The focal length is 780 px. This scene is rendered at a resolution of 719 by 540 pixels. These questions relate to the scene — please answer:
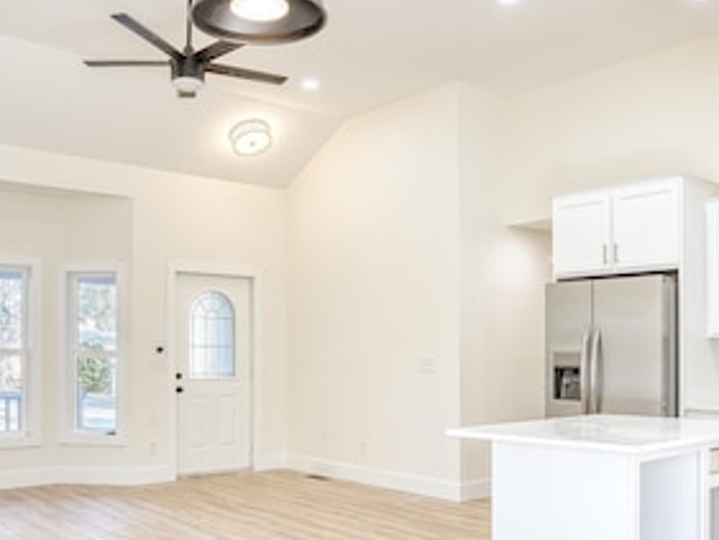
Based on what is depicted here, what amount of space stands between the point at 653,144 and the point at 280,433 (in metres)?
4.70

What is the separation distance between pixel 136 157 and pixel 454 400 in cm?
375

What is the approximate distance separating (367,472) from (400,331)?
141cm

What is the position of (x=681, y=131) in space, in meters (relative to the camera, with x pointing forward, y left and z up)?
(6.05, -2.42, 1.01)

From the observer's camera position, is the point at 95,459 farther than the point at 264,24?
Yes

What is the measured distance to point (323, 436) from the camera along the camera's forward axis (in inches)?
312

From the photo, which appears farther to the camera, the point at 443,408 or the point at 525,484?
the point at 443,408

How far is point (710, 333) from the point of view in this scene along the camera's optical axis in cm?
537

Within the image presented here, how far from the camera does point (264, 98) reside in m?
7.35

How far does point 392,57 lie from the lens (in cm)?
633

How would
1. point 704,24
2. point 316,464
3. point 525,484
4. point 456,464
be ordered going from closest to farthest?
1. point 525,484
2. point 704,24
3. point 456,464
4. point 316,464

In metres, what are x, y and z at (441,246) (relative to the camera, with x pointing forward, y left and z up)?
(6.86, -0.71, 0.17)

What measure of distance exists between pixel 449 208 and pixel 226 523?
3198 mm

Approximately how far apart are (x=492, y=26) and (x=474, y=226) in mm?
1733

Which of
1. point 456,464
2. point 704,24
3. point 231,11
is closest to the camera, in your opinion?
point 231,11

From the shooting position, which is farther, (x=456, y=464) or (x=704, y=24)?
(x=456, y=464)

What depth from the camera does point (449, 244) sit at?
680 centimetres

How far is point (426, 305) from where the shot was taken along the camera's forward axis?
694 cm

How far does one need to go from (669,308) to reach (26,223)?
5.77m

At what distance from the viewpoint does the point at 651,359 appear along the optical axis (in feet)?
17.9

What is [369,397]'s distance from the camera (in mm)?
7424

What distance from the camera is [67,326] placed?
24.9 feet

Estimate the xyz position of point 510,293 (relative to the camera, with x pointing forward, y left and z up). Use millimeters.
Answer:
(7119, -1368, -233)
